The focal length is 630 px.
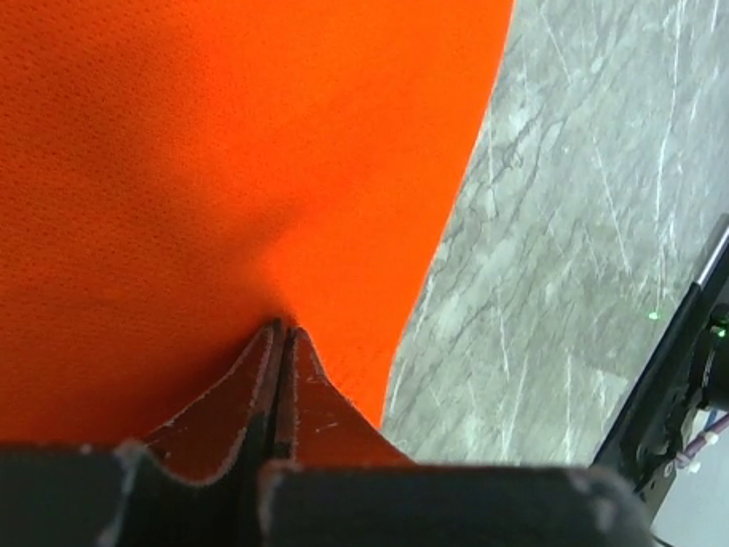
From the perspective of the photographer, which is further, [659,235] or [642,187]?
[659,235]

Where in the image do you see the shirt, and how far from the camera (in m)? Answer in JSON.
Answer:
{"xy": [123, 118], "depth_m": 0.104}

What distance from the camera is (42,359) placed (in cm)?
10.5

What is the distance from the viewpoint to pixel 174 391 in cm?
12.8

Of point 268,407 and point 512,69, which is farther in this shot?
point 512,69

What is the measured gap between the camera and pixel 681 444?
420mm

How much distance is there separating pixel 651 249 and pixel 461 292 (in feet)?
0.549

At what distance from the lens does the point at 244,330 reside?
137 mm

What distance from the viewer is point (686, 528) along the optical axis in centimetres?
51.5

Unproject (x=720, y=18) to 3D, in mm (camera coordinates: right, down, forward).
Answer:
(183, -132, 335)

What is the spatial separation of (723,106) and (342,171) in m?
0.312

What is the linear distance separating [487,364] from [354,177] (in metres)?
0.117

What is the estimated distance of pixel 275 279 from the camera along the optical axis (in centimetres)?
14.0

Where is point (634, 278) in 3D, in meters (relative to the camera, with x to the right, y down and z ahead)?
(0.135, 0.002, 0.326)

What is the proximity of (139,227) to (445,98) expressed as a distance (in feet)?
0.305

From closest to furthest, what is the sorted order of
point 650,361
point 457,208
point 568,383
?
point 457,208 < point 568,383 < point 650,361

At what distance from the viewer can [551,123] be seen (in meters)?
0.235

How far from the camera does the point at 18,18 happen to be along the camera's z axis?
89 millimetres
